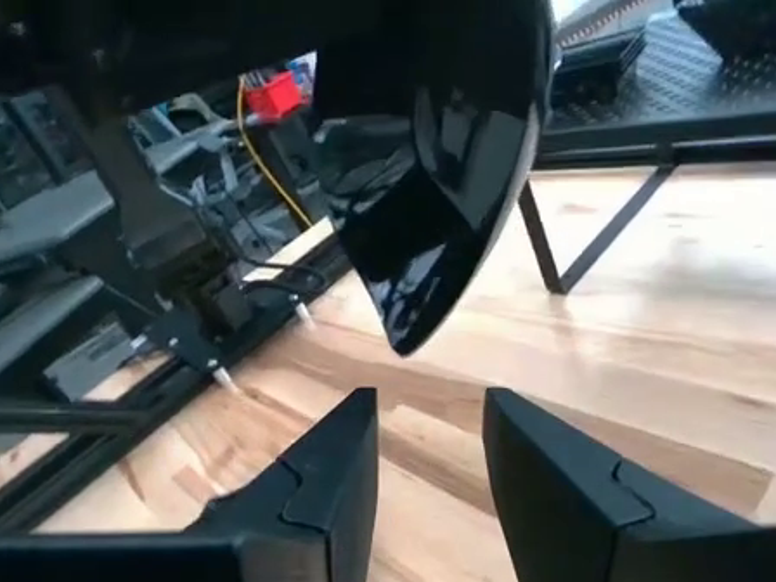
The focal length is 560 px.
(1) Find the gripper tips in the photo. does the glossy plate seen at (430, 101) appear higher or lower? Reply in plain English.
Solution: In the photo, the glossy plate seen at (430, 101) appears higher than the gripper tips.
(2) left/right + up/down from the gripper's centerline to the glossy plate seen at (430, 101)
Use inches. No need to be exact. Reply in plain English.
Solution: Move the gripper 0 inches left and 2 inches up.
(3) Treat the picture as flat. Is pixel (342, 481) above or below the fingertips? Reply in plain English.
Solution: Pixel (342, 481) appears below the fingertips in the picture.
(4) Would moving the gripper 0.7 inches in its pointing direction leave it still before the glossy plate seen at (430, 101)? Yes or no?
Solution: Yes
